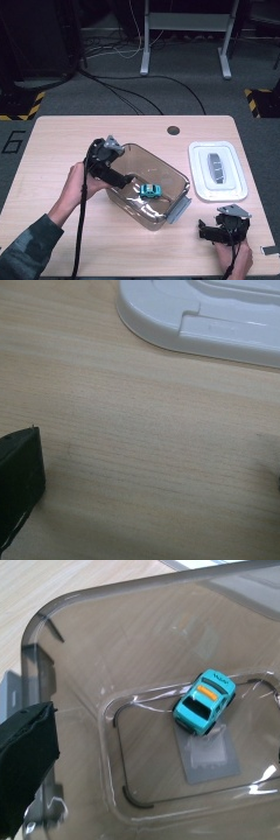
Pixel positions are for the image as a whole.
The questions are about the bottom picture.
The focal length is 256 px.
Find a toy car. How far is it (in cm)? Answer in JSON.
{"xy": [202, 701], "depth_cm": 23.4}
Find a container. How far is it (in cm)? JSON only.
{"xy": [73, 671], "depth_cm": 19.8}
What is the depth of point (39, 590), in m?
0.334
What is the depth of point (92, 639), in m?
0.186
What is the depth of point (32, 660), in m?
0.142
